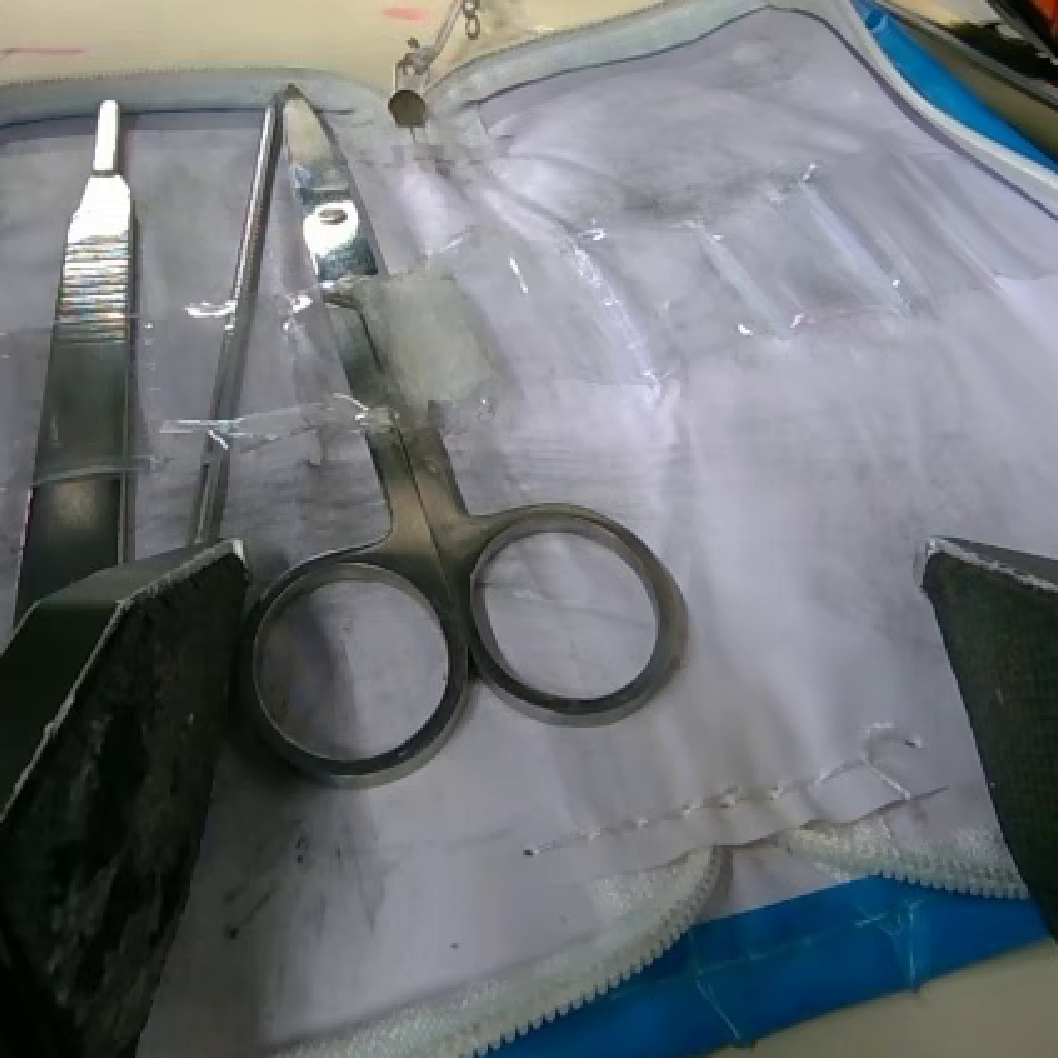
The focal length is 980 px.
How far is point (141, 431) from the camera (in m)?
0.112
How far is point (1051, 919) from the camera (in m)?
0.077
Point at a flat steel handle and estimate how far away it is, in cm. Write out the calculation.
Location: (81, 368)
Endpoints: (48, 355), (133, 366)
Span in pixels = √((133 − 48)² + (366 − 355)²) = 86 px
Actual span ≈ 1.0 cm
Depth = focal length × actual span ÷ span in pixels = 980 × 1.0 ÷ 86 = 11.4 cm
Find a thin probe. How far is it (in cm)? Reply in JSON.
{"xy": [241, 321], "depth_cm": 12.5}
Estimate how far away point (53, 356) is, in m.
0.118
